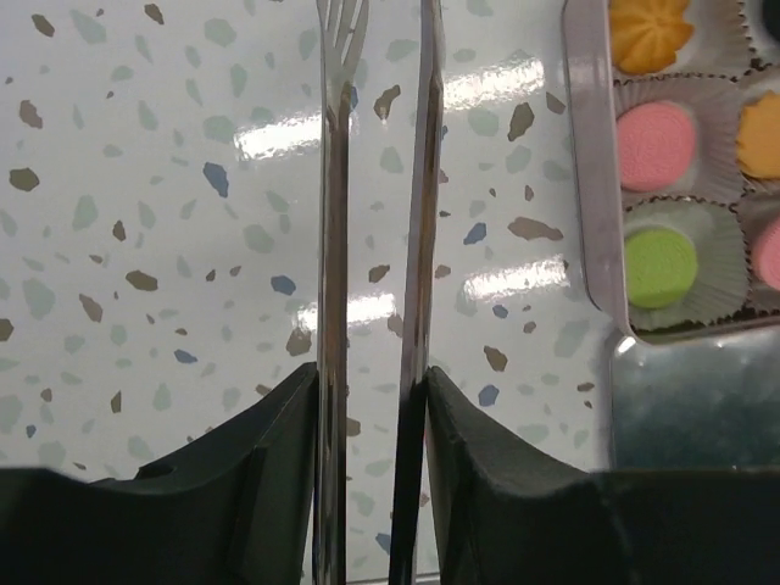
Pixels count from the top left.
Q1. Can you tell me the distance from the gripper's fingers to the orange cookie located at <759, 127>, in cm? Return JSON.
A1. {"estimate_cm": 22.6}

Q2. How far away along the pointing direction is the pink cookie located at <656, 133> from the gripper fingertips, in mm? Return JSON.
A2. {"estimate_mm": 139}

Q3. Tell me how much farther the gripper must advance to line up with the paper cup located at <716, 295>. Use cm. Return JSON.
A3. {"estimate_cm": 8.3}

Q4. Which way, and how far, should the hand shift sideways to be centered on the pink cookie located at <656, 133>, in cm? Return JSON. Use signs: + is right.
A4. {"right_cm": 14.0}

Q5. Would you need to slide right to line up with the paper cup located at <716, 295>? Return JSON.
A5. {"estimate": true}

